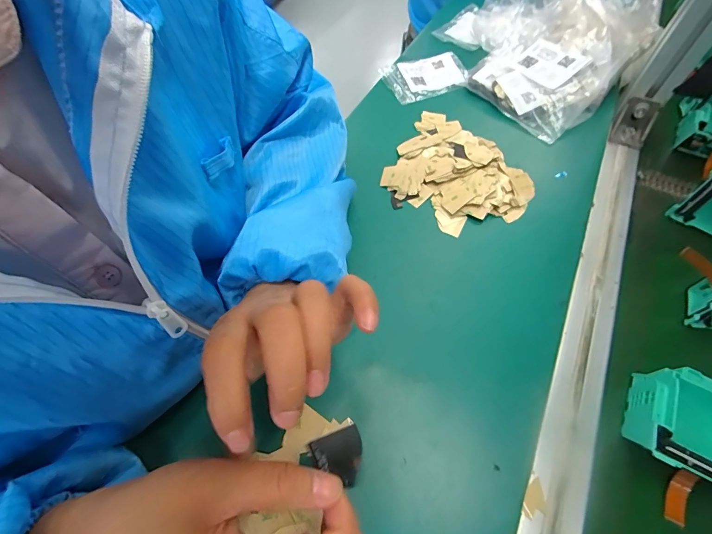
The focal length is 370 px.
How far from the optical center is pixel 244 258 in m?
0.24

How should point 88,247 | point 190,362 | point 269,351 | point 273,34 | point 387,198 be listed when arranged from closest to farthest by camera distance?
point 269,351
point 88,247
point 190,362
point 273,34
point 387,198

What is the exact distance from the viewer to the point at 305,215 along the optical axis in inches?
10.47

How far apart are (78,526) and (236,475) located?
0.07 metres

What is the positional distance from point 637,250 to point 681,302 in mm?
64

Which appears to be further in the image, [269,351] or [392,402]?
[392,402]

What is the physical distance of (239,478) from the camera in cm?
17.0

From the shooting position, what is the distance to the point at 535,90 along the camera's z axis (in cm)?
44.9

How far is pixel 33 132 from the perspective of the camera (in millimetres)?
169

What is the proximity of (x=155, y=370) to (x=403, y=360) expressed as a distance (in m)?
0.19

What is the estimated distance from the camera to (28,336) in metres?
0.18

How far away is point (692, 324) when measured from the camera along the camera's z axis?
0.32 m

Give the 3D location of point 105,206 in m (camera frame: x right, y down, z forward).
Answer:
(-0.109, -0.026, 0.160)

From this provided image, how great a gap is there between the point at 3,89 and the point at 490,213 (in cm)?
36.2

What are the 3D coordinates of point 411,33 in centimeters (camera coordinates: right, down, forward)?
(16.9, -71.2, 111.7)

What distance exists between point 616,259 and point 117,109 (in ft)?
1.34

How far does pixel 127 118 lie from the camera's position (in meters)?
0.15

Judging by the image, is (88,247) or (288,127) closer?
(88,247)

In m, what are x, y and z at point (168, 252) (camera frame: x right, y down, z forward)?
(-0.104, -0.008, 0.203)

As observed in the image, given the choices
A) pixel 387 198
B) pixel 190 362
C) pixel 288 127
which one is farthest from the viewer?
pixel 387 198

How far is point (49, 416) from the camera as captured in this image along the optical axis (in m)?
0.19

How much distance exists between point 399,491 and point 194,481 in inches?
6.19

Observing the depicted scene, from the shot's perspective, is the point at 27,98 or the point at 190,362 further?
the point at 190,362
